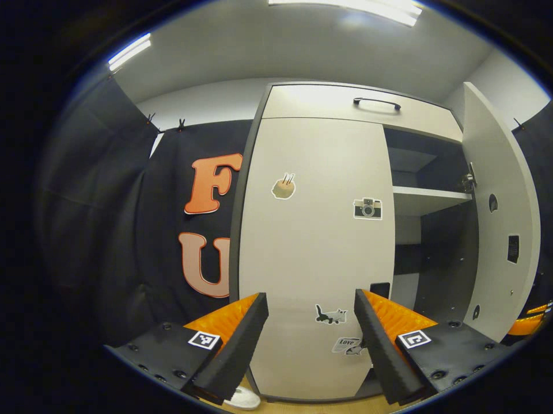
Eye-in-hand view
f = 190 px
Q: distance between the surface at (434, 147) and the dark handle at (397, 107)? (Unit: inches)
Roughly 6.4 in.

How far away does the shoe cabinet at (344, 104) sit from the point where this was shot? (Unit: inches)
Roughly 13.2 in.

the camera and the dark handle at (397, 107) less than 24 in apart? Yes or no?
Yes.

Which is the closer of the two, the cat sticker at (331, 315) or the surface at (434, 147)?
The cat sticker at (331, 315).

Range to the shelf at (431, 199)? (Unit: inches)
Roughly 11.7 in.

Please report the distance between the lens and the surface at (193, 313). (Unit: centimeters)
Roughly 70.4 cm.

